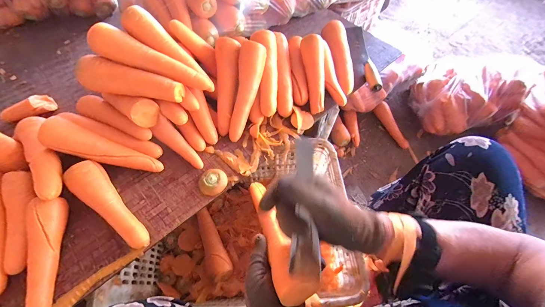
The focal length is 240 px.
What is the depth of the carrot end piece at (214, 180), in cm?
47.4
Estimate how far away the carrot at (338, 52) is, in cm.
62.3
